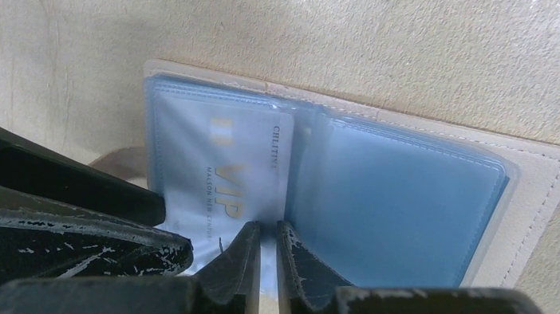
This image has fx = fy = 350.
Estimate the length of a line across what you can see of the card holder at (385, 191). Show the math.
Physical size ≈ 13.6 cm
Opposite edges: (148, 167), (493, 232)
Size in pixels = √((493 - 148)² + (232 - 167)²) = 351 px
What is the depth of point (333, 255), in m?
0.134
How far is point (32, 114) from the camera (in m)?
0.203
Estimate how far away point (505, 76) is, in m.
0.101
